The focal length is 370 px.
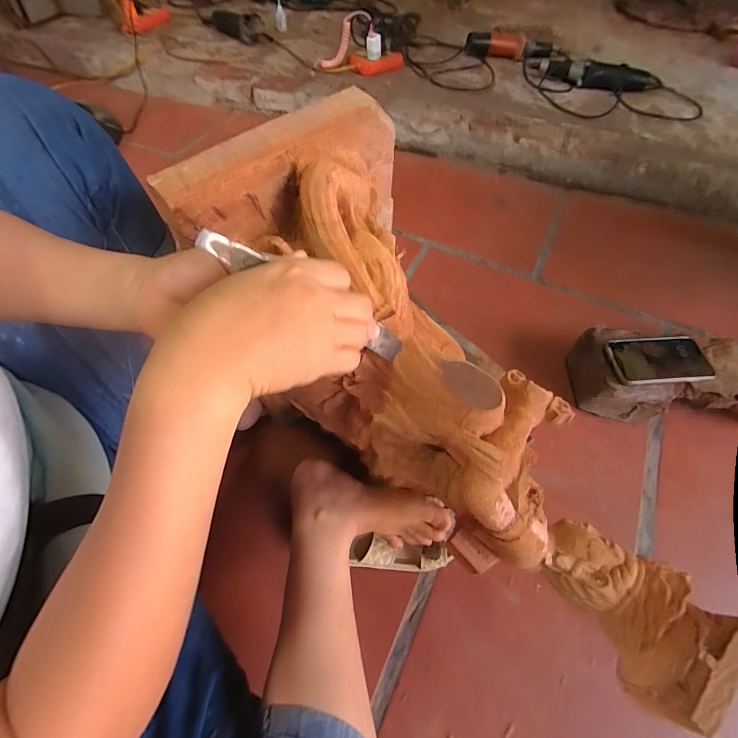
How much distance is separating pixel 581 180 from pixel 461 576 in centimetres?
98.6

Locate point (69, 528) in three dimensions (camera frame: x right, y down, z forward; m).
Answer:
(-0.215, 0.115, 0.263)

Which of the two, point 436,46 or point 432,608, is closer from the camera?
point 432,608

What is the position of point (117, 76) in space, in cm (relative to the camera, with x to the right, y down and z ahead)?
(-82.0, -95.5, 119.4)

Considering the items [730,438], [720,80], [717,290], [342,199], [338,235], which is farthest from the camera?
[720,80]

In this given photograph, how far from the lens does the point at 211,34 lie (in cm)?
131.4

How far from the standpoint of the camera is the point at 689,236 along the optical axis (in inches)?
33.41

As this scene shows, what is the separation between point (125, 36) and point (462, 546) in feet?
5.929

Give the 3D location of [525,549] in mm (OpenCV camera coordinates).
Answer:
(125, 144, 293)

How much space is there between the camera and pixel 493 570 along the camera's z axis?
491mm

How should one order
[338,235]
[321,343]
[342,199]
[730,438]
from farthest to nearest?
[730,438]
[342,199]
[338,235]
[321,343]

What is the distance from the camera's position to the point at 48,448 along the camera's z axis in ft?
0.972

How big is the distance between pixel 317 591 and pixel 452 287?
644 mm

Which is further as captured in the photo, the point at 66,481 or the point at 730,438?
the point at 730,438

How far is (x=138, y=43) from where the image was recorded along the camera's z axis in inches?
48.12

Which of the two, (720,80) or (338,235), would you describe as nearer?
(338,235)

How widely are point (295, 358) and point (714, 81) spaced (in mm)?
1836

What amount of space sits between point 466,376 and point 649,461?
0.484 metres

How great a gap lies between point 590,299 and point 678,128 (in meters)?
0.776

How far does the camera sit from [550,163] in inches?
37.07

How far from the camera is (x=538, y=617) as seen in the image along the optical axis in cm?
46.7

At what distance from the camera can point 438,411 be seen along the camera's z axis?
0.959ft

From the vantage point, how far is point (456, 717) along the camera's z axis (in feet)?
1.362
